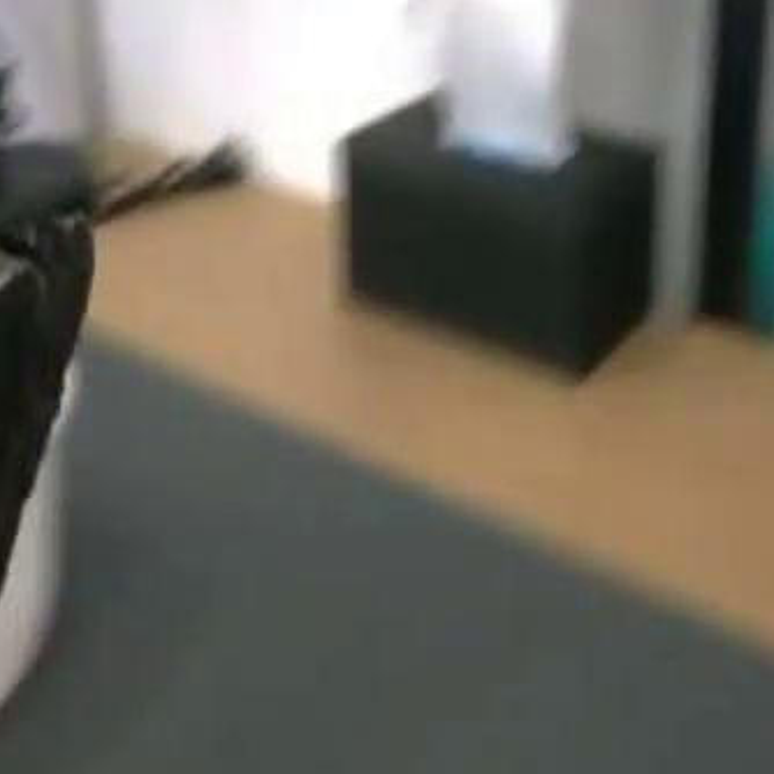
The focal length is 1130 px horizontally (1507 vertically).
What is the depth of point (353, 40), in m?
0.954
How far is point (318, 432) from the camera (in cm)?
70.0
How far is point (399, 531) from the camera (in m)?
0.622
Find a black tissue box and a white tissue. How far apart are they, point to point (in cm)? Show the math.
Black tissue box: pixel (529, 260), depth ≈ 74.3 cm
White tissue: pixel (499, 33), depth ≈ 76.5 cm
Offset in the image plane ≈ 11.7 cm
Depth offset = 76.5 - 74.3 = 2.2 cm
Straight-line distance = √(offset in the image plane² + depth offset²) = √(11.7² + 2.2²) = 11.9 cm
